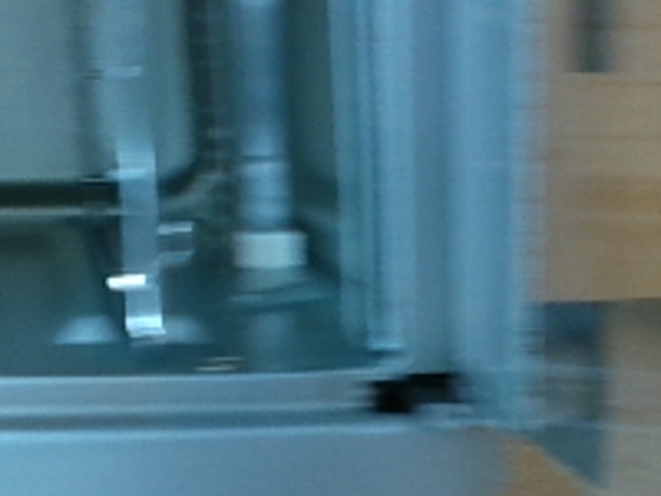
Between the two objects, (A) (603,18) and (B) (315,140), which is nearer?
(A) (603,18)

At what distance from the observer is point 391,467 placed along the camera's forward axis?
19.0 centimetres

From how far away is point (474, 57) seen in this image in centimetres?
18.2

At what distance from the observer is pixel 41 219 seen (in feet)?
1.264

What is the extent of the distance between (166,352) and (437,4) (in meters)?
0.085

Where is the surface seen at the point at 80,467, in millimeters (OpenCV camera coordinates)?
(-45, 39, 180)

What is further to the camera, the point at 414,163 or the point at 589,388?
the point at 589,388

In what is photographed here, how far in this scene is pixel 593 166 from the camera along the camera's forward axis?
200 millimetres

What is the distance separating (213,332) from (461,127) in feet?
0.232

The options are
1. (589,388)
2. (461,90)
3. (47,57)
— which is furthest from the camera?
(47,57)

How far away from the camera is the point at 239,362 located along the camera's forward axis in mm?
197

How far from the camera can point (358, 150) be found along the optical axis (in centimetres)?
19.6

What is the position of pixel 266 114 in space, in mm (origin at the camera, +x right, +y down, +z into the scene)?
(-19, -39, 294)

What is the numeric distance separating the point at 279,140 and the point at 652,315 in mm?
113

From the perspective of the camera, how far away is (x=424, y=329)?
196mm

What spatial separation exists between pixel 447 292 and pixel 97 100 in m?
0.241

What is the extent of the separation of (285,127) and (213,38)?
11.9cm

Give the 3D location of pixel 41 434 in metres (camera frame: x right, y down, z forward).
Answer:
(-0.052, 0.034, 0.179)

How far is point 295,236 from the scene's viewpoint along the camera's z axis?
11.78 inches

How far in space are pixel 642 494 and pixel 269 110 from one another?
0.480 feet

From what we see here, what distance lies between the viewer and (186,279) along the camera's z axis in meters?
0.276

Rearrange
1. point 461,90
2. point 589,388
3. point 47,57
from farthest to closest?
point 47,57 → point 589,388 → point 461,90

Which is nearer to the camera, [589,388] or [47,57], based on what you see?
[589,388]
